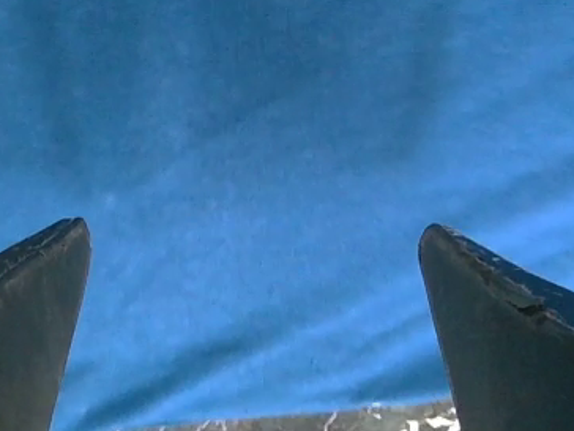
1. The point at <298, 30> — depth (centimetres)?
About 13.7 cm.
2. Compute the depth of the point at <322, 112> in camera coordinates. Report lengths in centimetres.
It's about 15.3 cm away.
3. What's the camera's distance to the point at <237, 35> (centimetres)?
That's 13.6 cm.
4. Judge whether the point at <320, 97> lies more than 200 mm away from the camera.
no
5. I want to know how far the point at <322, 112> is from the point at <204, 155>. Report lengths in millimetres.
The distance is about 32 mm.
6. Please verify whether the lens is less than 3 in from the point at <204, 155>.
no
